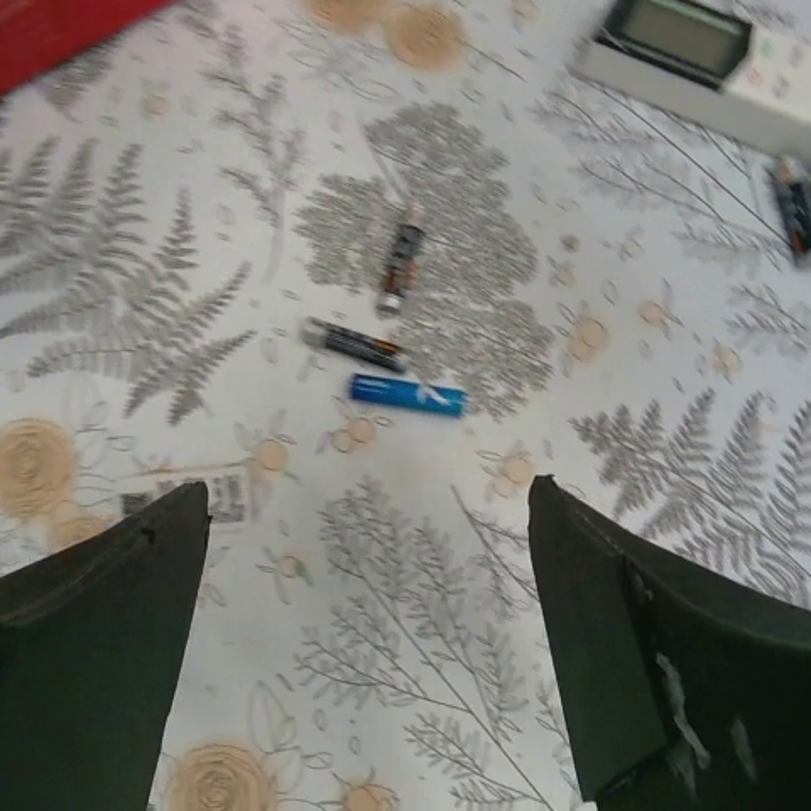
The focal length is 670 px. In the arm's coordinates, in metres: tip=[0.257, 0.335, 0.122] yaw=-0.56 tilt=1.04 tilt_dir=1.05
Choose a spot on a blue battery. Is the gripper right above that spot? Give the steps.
Blue battery: at (367, 389)
Where the gripper would land: (391, 507)
Offset right in the image ≈ -0.007 m
Offset up in the image ≈ 0.044 m
Image right, in the arm's axes = (cos(yaw), sin(yaw)) = (cos(-0.56), sin(-0.56)) = (0.847, -0.531)
Image up, in the arm's axes = (-sin(yaw), cos(yaw)) = (0.531, 0.847)
Move = offset right × image right + offset up × image up = -0.007 × (0.847, -0.531) + 0.044 × (0.531, 0.847) = (0.017, 0.041) m
Target = tip + move = (0.257, 0.335) + (0.017, 0.041) = (0.274, 0.376) m
Distance to move = √(0.017² + 0.041²) = 0.044 m
Lined up (within 0.02 m)? 0.044 ≥ 0.02, so no
